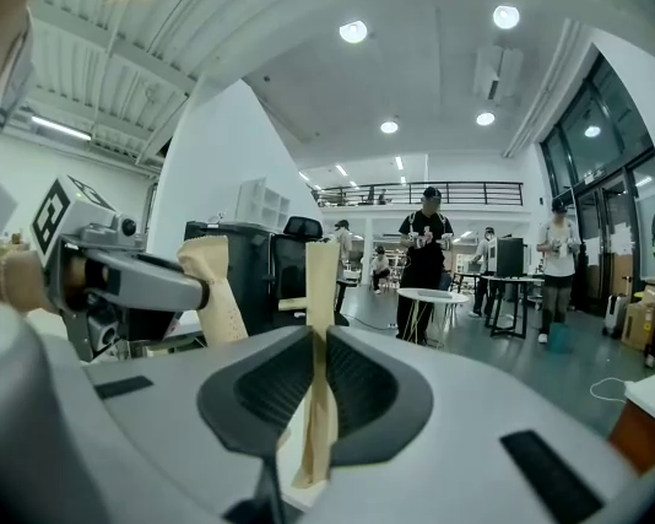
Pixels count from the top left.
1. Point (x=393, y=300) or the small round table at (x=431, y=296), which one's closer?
small round table at (x=431, y=296)
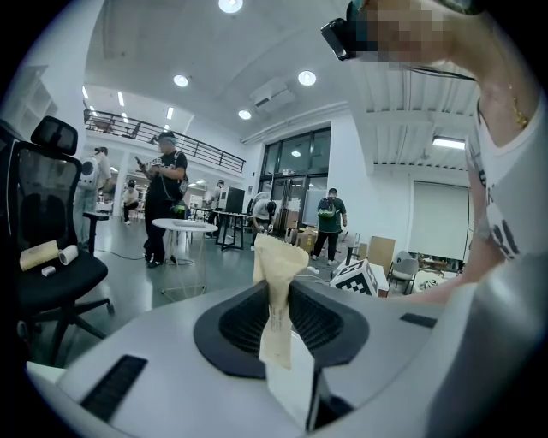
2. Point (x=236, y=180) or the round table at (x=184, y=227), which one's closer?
round table at (x=184, y=227)
